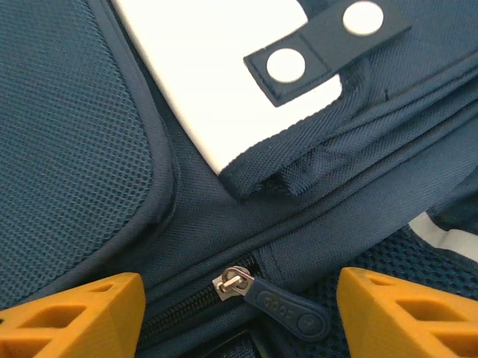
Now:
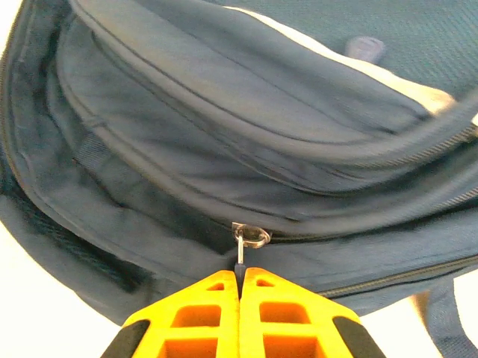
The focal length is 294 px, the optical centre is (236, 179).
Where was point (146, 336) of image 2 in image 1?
on the gripper
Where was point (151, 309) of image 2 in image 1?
on the gripper
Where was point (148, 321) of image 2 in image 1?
on the gripper
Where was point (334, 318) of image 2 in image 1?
on the gripper
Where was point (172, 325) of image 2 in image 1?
on the gripper
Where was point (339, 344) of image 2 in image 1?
on the gripper
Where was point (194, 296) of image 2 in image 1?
on the gripper
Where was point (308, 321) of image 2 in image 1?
on the gripper
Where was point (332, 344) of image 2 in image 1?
on the gripper
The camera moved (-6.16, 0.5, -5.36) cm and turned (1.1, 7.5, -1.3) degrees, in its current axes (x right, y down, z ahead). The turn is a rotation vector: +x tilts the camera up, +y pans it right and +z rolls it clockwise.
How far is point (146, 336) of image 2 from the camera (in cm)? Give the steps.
Same point in image 1: it moves with the camera, so can't triangulate
Depth by eye: about 5.8 cm
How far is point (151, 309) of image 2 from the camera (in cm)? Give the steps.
Same point in image 1: it moves with the camera, so can't triangulate
Depth by eye: about 6.8 cm
